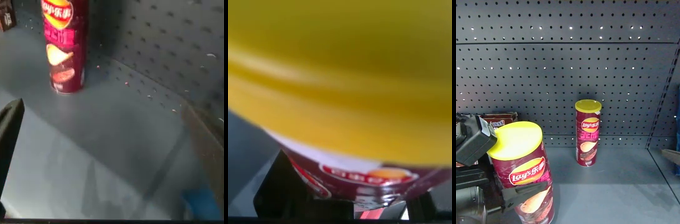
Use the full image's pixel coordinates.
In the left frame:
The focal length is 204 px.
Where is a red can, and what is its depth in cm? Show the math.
Location: (64, 46)
Edges: (45, 46), (86, 46)
Size in the image = 86 - 45 = 41 px
Actual size: about 6.5 cm
Distance from the camera = focal length * actual size / size in the image = 204 * 6.5 / 41 = 32.3 cm
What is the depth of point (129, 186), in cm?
31.3
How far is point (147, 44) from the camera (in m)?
0.328
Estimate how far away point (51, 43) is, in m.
0.315
